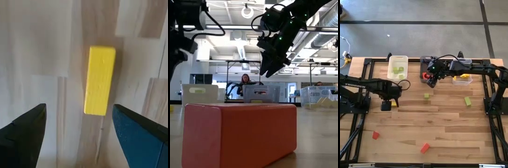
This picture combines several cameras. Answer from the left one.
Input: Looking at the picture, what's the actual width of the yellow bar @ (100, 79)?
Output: 1.0 inches
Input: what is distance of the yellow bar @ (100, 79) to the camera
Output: 6.0 inches
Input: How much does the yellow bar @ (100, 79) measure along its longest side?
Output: 2.9 inches
